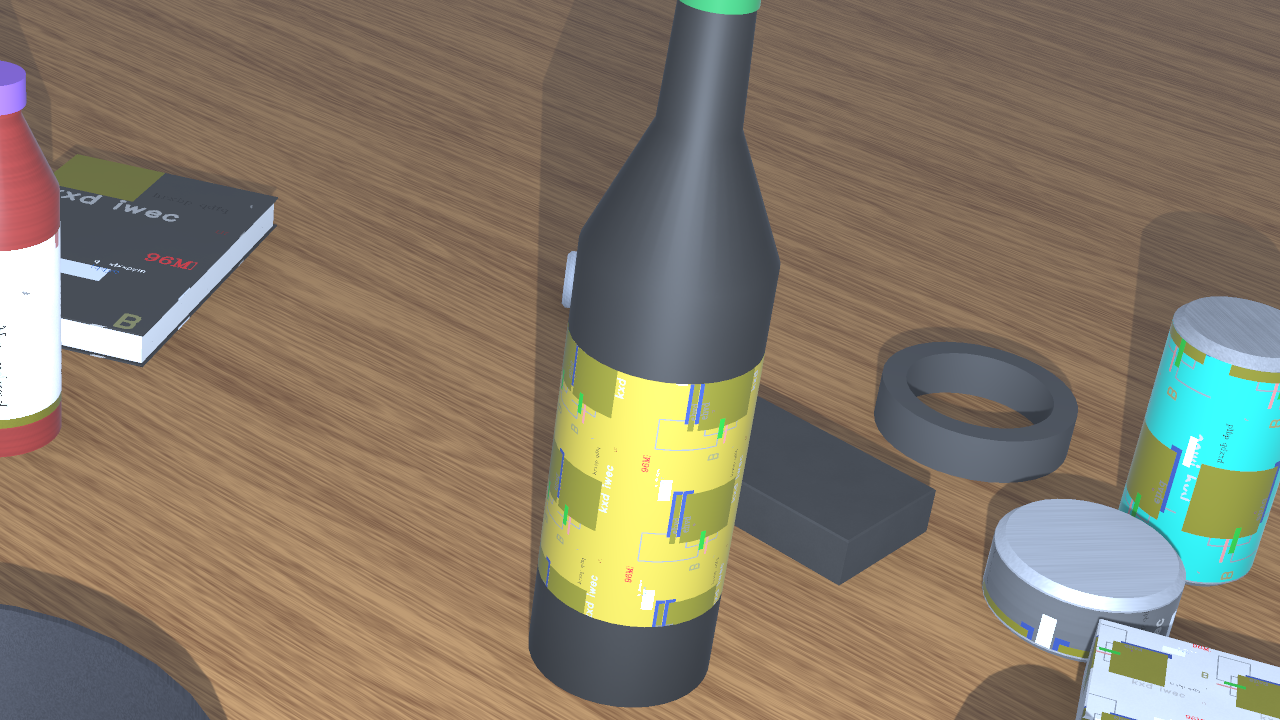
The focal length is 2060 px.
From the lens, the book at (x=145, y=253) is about 107.3 centimeters away.
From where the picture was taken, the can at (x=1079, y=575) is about 88.6 centimeters away.
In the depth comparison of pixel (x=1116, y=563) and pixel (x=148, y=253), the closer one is pixel (x=1116, y=563).
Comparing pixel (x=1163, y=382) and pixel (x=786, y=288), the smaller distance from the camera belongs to pixel (x=1163, y=382).
